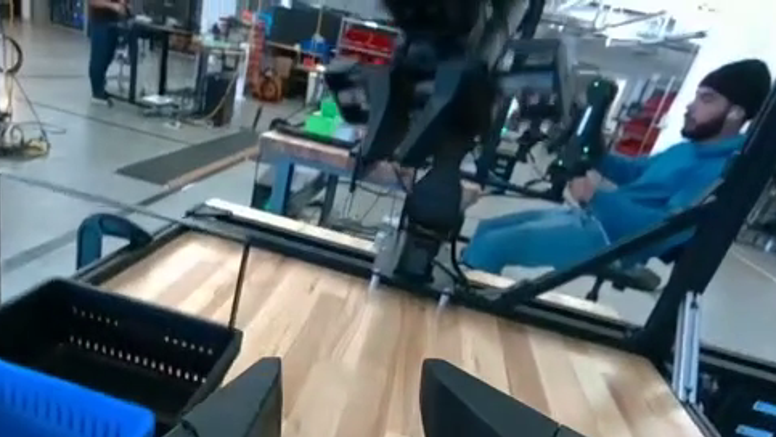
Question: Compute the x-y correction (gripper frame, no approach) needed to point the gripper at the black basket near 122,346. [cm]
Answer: left by 16.0; down by 12.1

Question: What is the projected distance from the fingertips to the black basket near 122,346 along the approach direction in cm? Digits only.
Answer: 27.1

